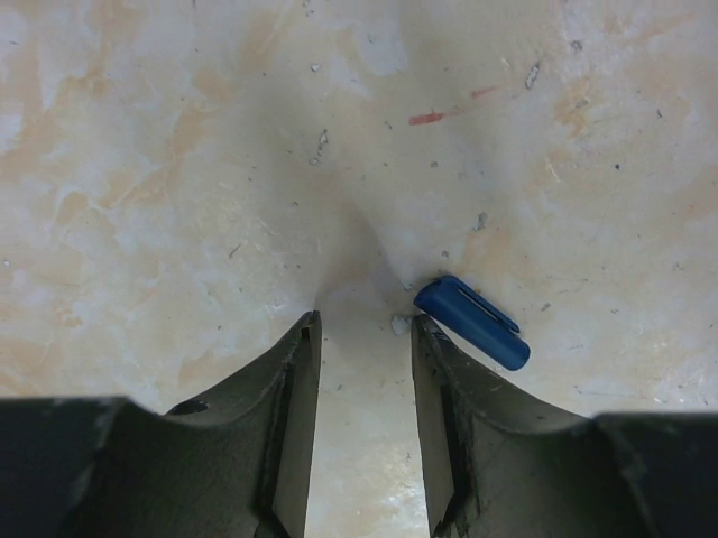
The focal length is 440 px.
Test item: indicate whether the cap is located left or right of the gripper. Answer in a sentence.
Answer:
To reach the cap, the hand has to go right.
